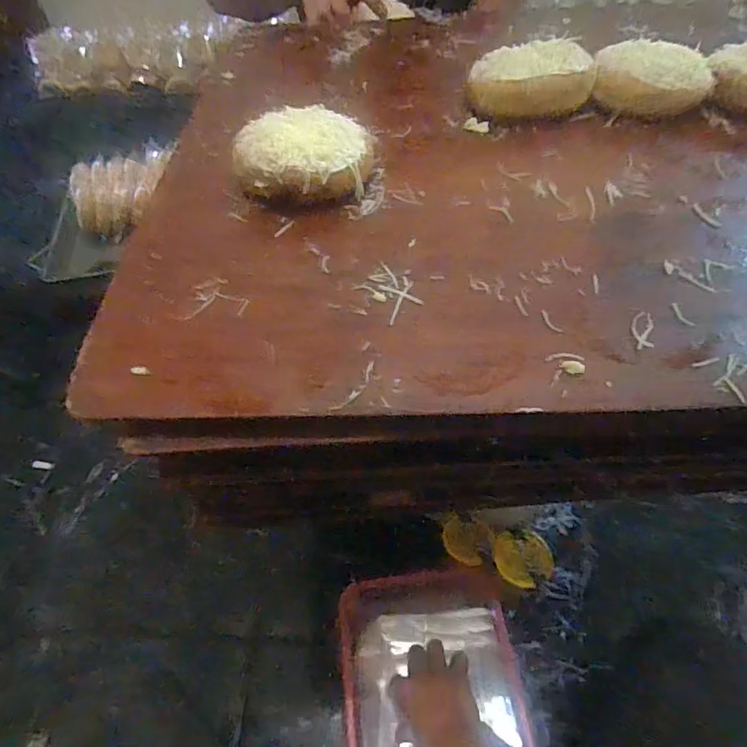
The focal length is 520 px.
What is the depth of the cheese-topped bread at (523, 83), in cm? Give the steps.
Edges: (465, 88), (596, 73)
True size: about 11.1 cm
Apparent size = sqrt((596 - 465)^2 + (88 - 73)^2) = 132 px
Distance from the camera = focal length * true size / apparent size = 520 * 11.1 / 132 = 43.7 cm
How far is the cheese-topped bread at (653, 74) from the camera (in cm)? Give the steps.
Edges: (594, 80), (714, 80)
True size: about 10.1 cm
Apparent size = 714 - 594 = 120 px
Distance from the camera = focal length * true size / apparent size = 520 * 10.1 / 120 = 43.8 cm
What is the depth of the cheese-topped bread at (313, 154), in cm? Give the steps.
Edges: (231, 154), (376, 154)
True size: about 10.5 cm
Apparent size = 376 - 231 = 145 px
Distance from the camera = focal length * true size / apparent size = 520 * 10.5 / 145 = 37.7 cm
